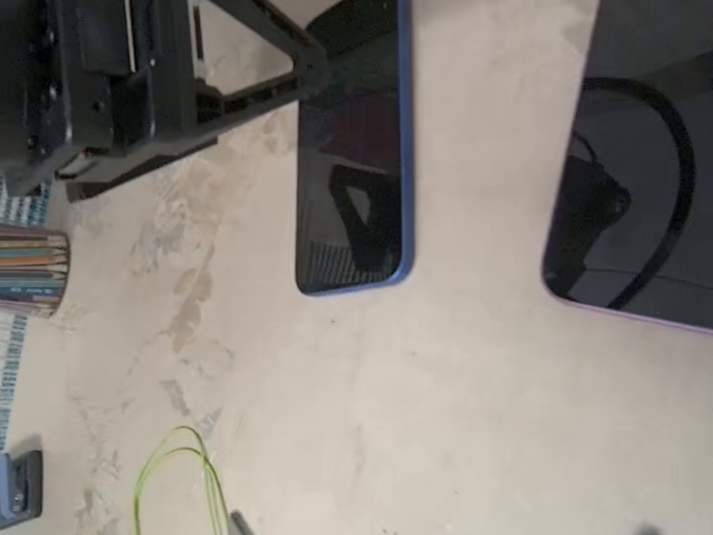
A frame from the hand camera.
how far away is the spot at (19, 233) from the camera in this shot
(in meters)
0.508

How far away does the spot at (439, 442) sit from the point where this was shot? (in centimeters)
24.3

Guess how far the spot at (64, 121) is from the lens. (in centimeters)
16.2

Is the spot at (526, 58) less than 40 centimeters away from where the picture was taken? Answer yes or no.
yes

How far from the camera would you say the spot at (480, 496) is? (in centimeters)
22.7

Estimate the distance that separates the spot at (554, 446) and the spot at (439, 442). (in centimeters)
4.7

